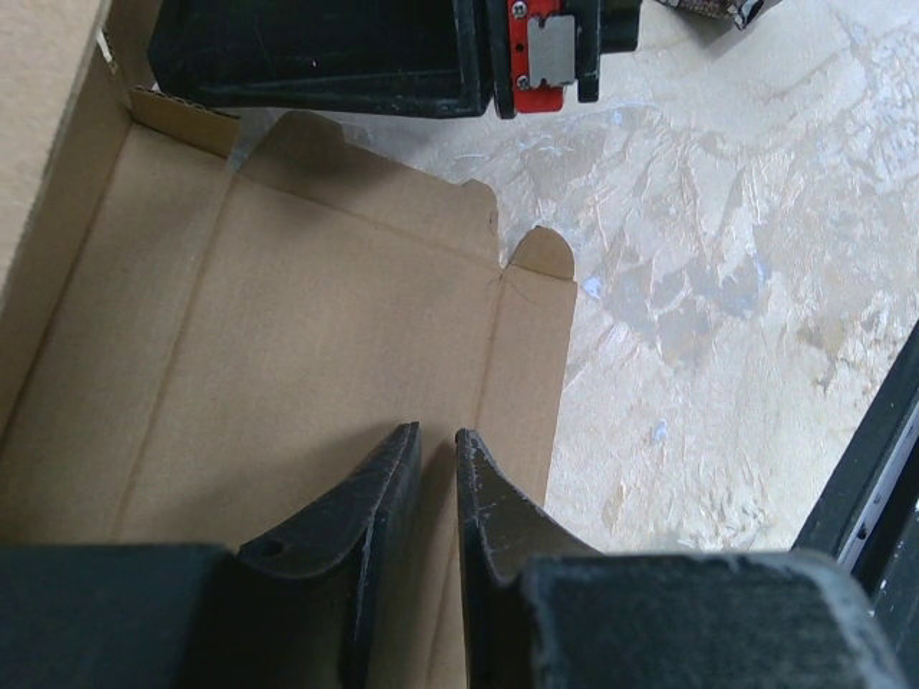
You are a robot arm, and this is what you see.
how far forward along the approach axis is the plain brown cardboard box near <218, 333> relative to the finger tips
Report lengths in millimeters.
15 mm

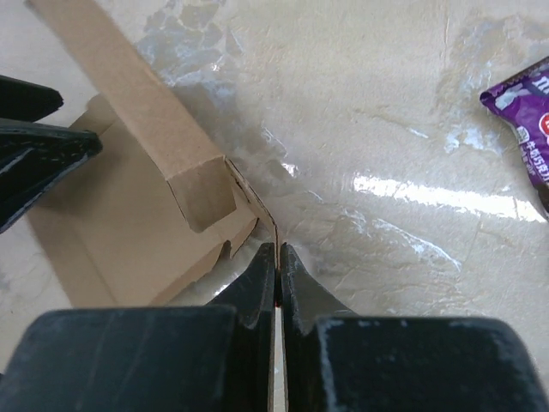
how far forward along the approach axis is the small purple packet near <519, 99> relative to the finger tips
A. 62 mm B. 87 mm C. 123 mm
A. 62 mm

